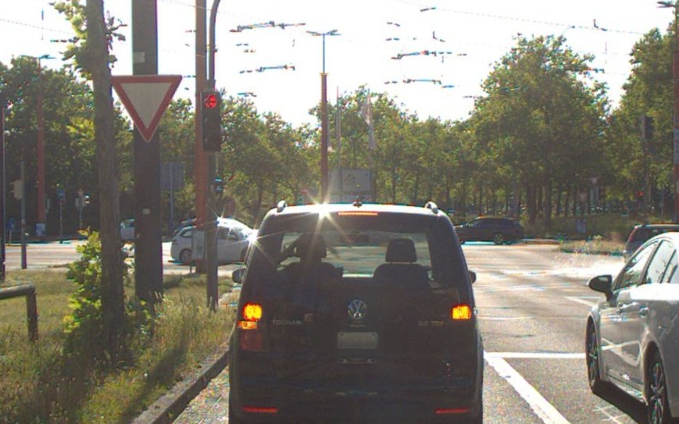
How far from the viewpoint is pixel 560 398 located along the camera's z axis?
11.0 m

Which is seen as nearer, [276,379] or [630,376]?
[276,379]

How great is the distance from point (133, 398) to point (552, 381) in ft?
14.8

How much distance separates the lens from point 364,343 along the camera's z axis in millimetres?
8019

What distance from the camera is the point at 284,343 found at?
8033 mm

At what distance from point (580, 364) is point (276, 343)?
6594mm

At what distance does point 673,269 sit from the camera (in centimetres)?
951

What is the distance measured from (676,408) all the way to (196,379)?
4.41 meters

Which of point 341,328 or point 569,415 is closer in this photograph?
point 341,328

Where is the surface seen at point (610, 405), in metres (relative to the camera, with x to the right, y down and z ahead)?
(2.29, 1.56, 10.60)

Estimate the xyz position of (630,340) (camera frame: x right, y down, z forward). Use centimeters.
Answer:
(235, 99, 1013)

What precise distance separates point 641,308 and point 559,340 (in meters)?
6.98

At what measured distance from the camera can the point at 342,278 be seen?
32.3 ft

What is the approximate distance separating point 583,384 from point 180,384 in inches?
152

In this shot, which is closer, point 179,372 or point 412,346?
point 412,346

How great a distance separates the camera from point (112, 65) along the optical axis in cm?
1258

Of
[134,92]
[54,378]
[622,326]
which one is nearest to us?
[54,378]

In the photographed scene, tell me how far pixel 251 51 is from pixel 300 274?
103 feet

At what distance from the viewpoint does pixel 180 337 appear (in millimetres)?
13395

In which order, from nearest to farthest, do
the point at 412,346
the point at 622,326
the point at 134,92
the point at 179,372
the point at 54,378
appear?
the point at 412,346
the point at 54,378
the point at 622,326
the point at 179,372
the point at 134,92

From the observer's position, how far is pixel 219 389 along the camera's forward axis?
38.4 ft

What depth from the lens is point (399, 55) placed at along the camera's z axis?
30454mm

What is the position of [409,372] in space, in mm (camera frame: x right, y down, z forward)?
(443, 964, 7959)
